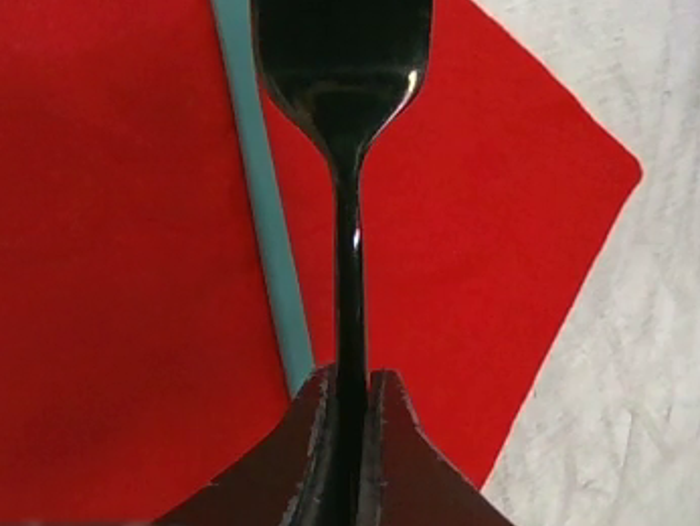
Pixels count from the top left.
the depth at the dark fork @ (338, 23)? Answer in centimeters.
Maybe 10.6cm.

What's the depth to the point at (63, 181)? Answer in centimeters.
18.1cm or so.

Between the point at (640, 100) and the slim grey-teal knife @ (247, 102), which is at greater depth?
The point at (640, 100) is the more distant one.

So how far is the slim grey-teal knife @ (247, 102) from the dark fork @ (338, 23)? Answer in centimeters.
It's about 9.6cm.

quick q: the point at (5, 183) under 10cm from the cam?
No

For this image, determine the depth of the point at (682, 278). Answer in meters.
Somewhere near 0.293m.

